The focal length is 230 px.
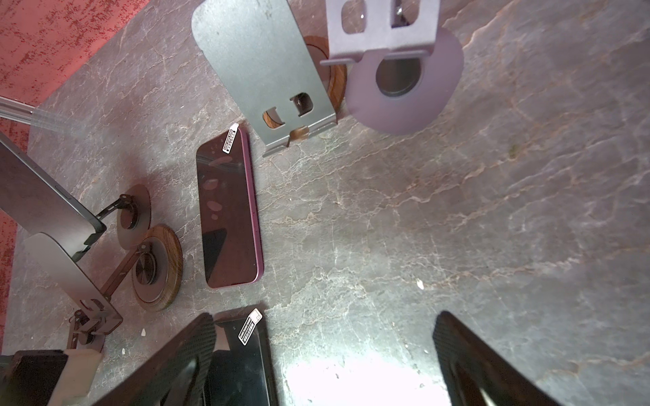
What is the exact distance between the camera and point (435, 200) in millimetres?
157

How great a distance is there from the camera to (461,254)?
147 mm

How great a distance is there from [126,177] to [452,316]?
42.9 cm

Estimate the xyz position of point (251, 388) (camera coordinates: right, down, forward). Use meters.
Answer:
(-0.059, 0.151, 0.193)

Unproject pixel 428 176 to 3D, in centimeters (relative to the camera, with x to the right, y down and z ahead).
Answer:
(7.6, -1.4, 16.1)

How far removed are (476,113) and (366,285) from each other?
0.444ft

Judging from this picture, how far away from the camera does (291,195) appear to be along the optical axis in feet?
0.686

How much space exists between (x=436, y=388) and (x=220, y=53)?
25.1 cm

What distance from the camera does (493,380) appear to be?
2.48 inches

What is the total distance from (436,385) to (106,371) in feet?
1.333

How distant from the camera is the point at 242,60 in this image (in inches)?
6.30

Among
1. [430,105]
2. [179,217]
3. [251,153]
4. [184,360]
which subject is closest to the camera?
[184,360]

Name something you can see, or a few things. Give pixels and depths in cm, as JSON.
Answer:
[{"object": "phone stand", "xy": [134, 214], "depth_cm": 30.7}]

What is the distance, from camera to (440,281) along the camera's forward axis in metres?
0.150

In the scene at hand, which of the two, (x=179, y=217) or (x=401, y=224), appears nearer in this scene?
(x=401, y=224)

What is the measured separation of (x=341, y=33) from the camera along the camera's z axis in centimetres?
13.0

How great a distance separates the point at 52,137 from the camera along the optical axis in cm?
49.2

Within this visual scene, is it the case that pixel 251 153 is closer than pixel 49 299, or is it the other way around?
pixel 251 153
